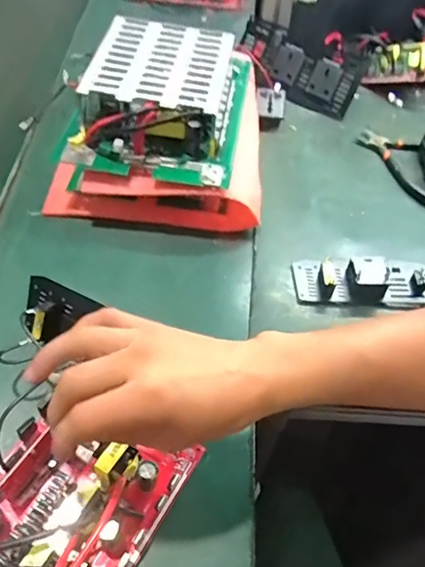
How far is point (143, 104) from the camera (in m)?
0.488
